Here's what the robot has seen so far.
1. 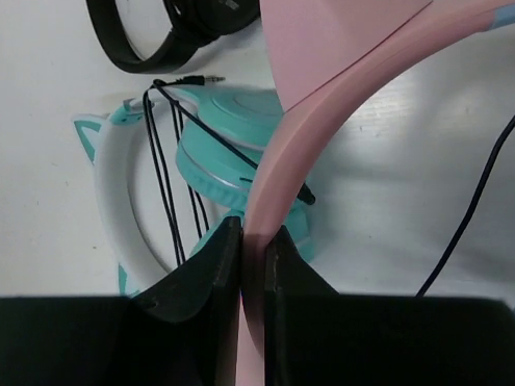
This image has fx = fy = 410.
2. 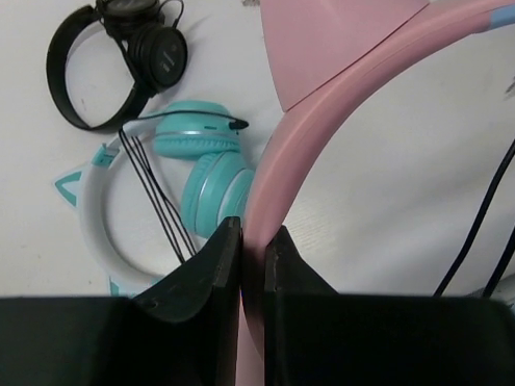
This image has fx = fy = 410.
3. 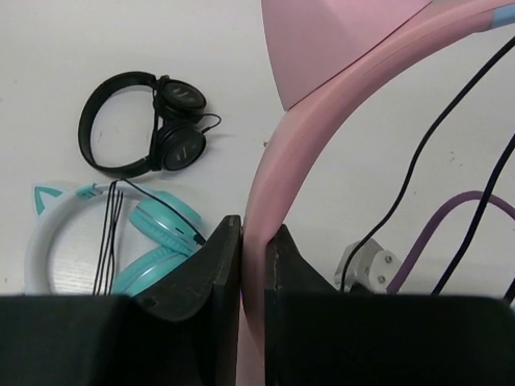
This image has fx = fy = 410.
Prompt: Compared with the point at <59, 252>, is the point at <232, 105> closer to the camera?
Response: no

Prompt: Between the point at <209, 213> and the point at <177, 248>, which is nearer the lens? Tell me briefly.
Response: The point at <177, 248>, I think.

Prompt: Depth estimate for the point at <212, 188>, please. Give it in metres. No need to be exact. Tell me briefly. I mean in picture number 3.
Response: 0.54 meters or so.

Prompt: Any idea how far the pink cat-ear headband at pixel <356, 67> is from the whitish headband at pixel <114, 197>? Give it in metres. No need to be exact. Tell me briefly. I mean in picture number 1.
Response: It comes to 0.29 meters.

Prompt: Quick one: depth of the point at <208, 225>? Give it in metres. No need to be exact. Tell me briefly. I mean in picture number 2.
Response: 0.38 meters.

